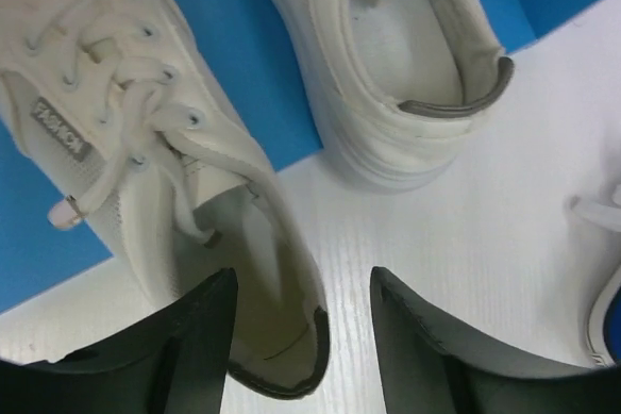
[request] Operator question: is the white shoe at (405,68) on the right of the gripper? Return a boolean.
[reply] True
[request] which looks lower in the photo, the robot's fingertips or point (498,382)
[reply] Point (498,382) is lower in the photo.
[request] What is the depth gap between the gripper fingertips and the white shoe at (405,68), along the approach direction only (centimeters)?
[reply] About 9.7 cm, forward only.
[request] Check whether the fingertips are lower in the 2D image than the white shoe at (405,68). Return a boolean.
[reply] True.
